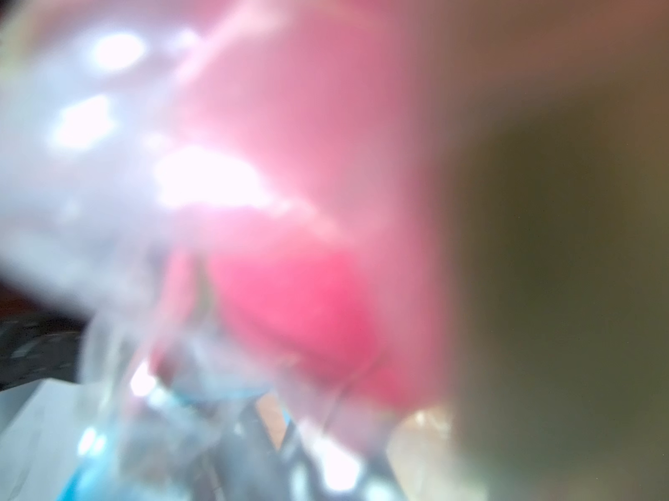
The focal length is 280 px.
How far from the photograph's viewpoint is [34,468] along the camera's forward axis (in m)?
0.402

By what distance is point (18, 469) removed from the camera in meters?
0.422

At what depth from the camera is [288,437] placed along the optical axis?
8.43 inches

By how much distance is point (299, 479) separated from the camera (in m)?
0.061

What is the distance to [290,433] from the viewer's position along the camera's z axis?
21.3 cm

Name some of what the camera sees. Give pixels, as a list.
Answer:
- bag (69, 182)
